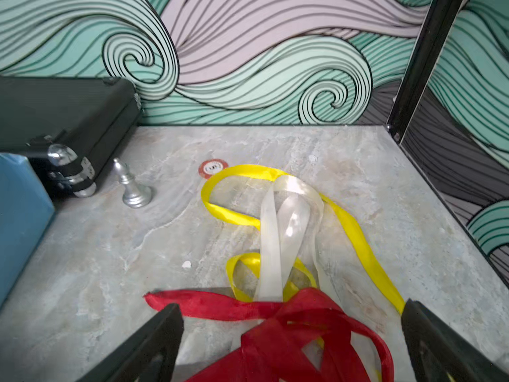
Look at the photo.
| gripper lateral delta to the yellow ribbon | right 8.3 centimeters |
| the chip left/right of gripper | left |
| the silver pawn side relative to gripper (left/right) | left |
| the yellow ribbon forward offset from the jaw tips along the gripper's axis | 14.5 centimeters |
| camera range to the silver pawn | 25.6 centimeters |
